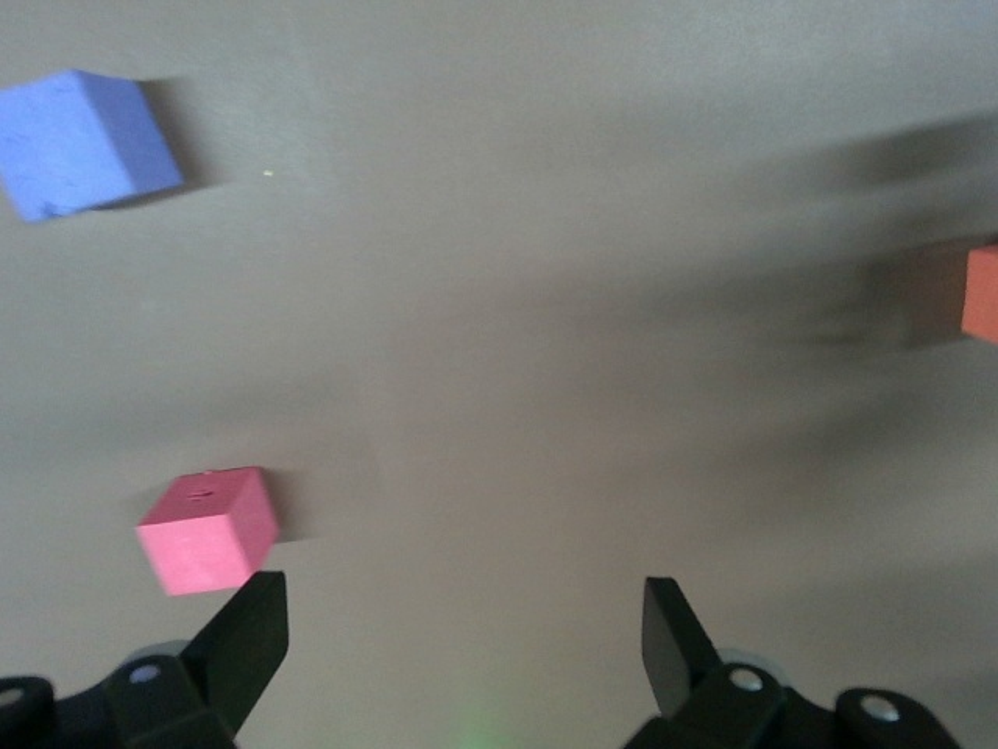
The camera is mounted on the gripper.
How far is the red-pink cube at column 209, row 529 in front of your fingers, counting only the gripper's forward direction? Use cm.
~22.5 cm
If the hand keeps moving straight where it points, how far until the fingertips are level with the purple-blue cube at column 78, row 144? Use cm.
~15.1 cm
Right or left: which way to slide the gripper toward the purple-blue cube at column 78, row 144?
Left
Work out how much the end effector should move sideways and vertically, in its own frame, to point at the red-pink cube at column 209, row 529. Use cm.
Left by 18.3 cm / down by 5.5 cm
